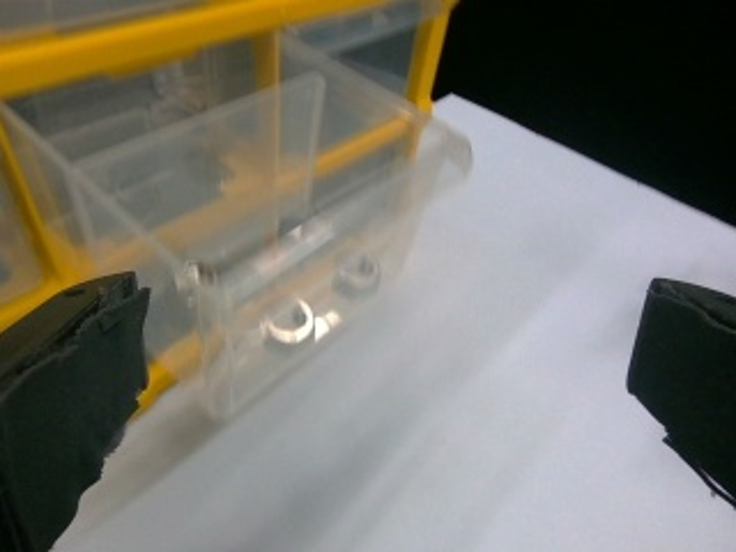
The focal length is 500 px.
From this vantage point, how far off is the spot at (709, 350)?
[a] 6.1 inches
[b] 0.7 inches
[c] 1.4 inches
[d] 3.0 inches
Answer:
[d] 3.0 inches
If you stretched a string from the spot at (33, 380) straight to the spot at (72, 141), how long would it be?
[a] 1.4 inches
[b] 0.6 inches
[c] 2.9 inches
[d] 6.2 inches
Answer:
[d] 6.2 inches
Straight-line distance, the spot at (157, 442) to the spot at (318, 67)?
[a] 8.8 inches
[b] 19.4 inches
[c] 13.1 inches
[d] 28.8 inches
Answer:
[a] 8.8 inches
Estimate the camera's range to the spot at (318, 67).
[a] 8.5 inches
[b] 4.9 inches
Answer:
[a] 8.5 inches
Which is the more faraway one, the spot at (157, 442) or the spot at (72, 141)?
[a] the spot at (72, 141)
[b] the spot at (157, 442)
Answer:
[b] the spot at (157, 442)
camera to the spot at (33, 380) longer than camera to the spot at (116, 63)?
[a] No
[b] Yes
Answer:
[a] No
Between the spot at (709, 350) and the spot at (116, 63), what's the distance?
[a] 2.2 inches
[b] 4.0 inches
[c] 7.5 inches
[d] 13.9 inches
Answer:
[c] 7.5 inches
